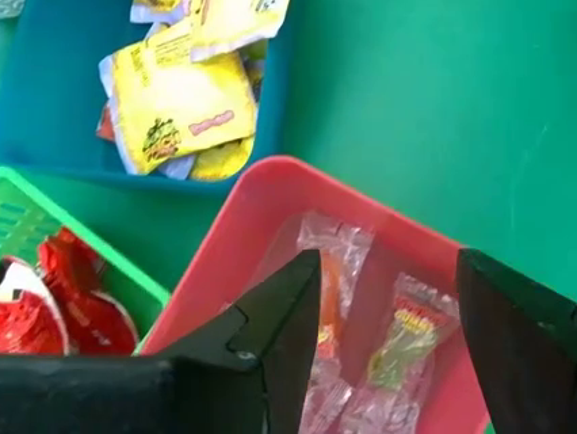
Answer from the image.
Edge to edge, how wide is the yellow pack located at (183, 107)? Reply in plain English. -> The yellow pack located at (183, 107): about 0.078 meters.
